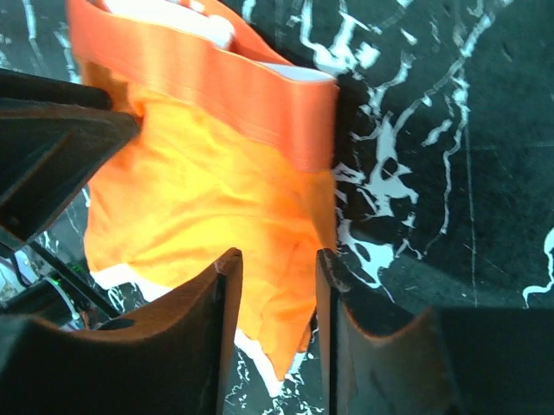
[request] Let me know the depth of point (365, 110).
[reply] 13.6 centimeters
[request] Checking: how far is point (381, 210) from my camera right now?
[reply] 15.1 centimeters
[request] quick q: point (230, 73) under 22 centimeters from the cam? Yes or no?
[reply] yes
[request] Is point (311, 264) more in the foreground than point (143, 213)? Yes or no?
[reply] yes
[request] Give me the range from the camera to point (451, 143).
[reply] 12.2 centimeters
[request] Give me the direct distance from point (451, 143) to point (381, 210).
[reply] 4.0 centimeters
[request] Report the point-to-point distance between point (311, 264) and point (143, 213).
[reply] 11.7 centimeters
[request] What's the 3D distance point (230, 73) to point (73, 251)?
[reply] 35.0 centimeters
